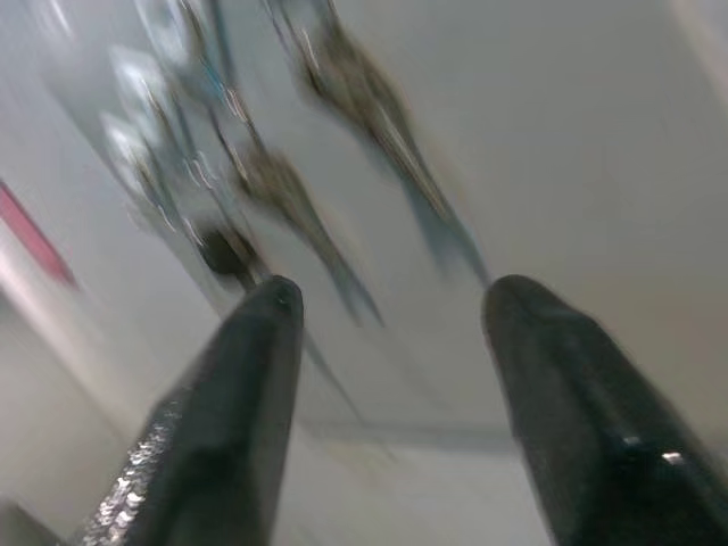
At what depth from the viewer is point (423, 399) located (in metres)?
0.19

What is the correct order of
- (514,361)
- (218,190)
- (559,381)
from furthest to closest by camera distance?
(218,190) > (514,361) > (559,381)

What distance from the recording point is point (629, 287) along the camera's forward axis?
3.89 inches

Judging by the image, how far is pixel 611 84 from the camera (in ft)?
0.27

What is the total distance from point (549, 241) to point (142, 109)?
196 millimetres

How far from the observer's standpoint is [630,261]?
0.10 meters

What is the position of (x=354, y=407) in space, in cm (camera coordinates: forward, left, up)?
(24.2, 0.3, -7.4)

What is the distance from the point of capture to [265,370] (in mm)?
69

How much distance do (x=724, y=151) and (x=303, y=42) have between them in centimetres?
10.0

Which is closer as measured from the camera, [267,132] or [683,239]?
[683,239]

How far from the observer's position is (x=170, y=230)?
0.29m

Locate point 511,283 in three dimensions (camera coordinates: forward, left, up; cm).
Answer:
(10.0, -3.3, -0.4)

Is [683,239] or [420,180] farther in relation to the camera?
[420,180]

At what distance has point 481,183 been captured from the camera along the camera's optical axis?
0.368 ft

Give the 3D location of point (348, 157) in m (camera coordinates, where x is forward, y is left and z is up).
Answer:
(0.138, 0.004, 0.032)

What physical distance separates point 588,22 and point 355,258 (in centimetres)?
10.2

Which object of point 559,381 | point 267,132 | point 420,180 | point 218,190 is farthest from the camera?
point 218,190

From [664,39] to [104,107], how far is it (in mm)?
261

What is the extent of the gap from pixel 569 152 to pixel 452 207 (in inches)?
1.35

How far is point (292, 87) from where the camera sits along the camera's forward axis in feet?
0.46

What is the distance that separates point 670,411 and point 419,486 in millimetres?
203

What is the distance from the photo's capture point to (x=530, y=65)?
90mm

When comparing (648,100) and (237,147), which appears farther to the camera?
(237,147)
